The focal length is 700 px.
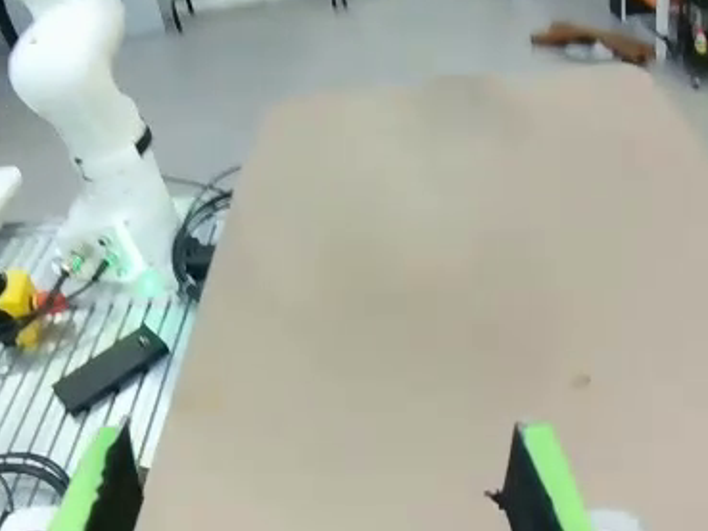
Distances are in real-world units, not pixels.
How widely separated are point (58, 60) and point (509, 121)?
53.4cm

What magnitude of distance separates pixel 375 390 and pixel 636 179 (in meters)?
0.368

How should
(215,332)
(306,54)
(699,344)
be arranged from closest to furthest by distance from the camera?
(699,344) → (215,332) → (306,54)

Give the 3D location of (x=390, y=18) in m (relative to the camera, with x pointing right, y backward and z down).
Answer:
(0.201, -3.317, -1.221)

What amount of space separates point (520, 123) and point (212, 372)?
0.480 metres

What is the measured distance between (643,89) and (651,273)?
352 millimetres

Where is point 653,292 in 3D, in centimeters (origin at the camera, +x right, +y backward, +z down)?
(26.2, -57.3, 2.4)

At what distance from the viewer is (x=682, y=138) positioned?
736mm

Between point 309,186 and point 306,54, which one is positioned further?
point 306,54

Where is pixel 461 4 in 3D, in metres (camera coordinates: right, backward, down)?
(0.558, -3.288, -1.285)

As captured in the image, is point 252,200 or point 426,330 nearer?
point 426,330

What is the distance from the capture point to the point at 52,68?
697 mm

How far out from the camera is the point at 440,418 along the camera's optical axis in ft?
1.716

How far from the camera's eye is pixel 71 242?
0.910 meters

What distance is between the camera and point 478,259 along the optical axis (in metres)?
0.654

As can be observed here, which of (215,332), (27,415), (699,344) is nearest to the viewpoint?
(699,344)

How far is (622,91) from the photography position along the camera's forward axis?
2.764 feet

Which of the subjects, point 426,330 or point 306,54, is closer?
point 426,330

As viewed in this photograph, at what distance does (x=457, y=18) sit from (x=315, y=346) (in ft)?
9.504

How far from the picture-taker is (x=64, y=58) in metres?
0.692

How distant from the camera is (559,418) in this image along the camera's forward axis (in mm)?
498

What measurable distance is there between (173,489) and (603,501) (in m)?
0.318

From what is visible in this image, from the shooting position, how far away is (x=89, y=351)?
0.852m
